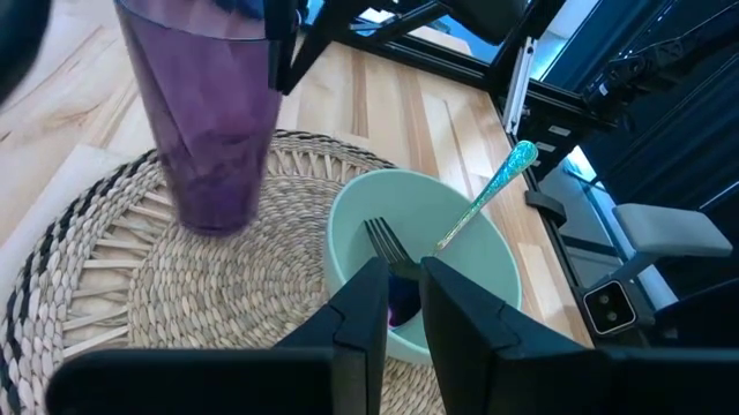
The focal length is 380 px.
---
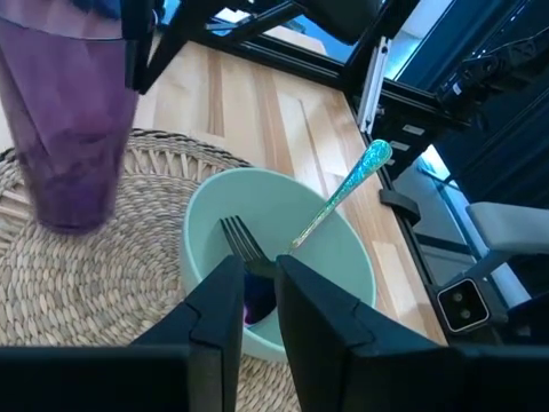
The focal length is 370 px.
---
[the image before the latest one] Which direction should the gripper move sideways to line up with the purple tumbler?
Left

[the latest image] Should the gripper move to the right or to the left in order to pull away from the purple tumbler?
Right

